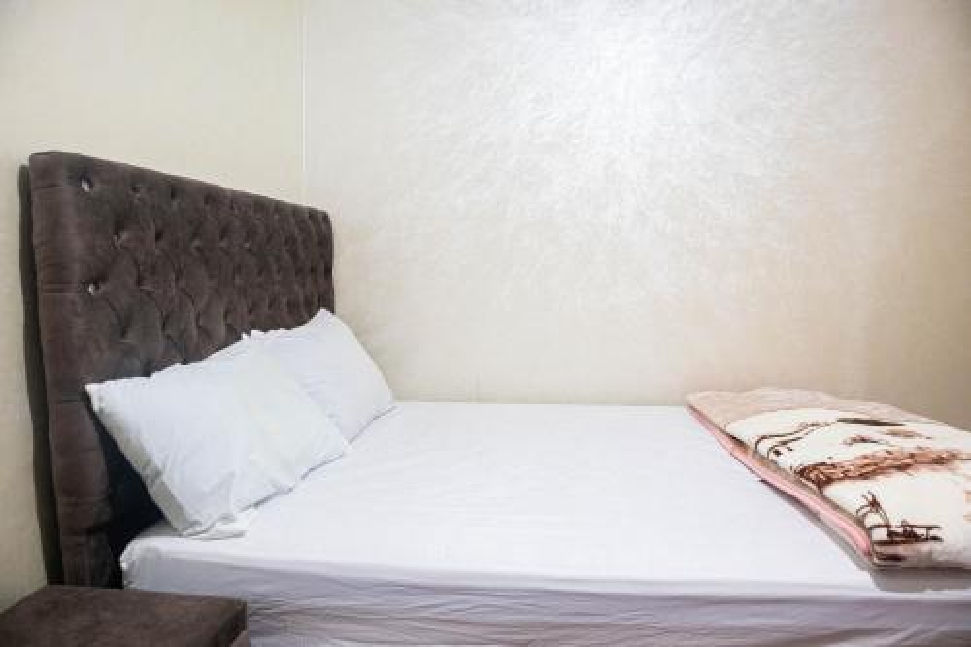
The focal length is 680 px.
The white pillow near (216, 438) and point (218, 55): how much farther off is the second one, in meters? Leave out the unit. 0.68
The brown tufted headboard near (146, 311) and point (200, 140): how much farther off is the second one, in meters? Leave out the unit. 0.46
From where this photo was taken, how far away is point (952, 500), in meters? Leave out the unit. 1.42
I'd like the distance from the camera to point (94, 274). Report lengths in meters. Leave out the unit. 1.51
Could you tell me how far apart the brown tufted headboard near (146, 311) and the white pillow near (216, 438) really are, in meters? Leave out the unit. 0.38
